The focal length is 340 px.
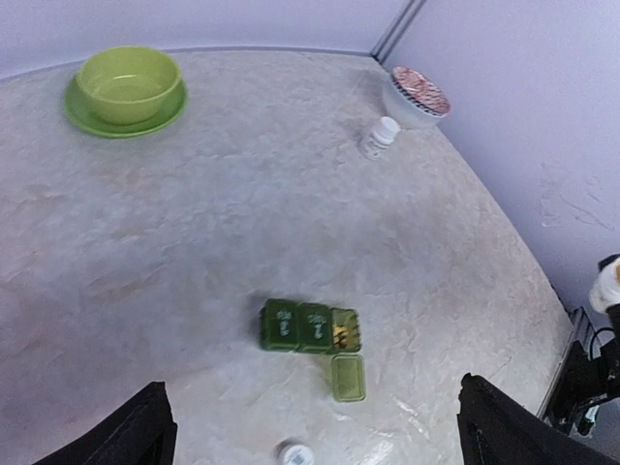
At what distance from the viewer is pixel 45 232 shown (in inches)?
9.28

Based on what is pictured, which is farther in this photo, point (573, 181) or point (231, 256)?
point (573, 181)

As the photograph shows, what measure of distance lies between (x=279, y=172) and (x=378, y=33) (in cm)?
52.3

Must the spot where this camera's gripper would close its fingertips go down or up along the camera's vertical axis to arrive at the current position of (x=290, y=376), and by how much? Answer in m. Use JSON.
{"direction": "down", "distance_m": 0.069}

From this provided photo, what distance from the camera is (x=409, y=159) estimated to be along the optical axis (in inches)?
20.32

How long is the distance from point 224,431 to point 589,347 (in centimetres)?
68.2

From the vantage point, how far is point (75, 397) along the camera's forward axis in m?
0.187

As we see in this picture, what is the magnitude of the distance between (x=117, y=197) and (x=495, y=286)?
0.493 meters

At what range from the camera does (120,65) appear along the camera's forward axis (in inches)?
12.70

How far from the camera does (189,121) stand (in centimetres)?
36.9

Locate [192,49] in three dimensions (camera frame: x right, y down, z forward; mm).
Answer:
(-183, -283, 456)

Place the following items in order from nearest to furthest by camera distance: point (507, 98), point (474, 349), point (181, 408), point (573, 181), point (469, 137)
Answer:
point (181, 408), point (474, 349), point (573, 181), point (507, 98), point (469, 137)

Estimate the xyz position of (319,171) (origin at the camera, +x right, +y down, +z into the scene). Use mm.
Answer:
(10, -74, 412)

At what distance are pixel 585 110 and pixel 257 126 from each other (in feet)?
1.891

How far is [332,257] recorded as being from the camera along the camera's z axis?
13.88 inches

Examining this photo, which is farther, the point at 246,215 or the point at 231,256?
the point at 246,215

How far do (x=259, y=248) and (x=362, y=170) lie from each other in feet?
0.655

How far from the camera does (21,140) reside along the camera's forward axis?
0.261 metres

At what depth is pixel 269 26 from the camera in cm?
52.6

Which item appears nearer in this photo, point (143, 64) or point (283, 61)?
point (143, 64)

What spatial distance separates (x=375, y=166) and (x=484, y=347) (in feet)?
0.933

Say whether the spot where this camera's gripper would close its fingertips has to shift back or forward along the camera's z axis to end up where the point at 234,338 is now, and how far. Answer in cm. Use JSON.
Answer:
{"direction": "forward", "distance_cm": 17.3}

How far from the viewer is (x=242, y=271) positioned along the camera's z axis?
302mm

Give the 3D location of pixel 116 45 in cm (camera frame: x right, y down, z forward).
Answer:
(-28.2, -27.3, 39.0)

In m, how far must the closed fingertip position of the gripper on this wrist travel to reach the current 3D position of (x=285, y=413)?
0.183

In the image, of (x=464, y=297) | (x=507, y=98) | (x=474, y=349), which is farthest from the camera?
(x=507, y=98)

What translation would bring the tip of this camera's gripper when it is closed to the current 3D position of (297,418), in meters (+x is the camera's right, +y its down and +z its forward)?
(-0.012, 0.100, 0.156)
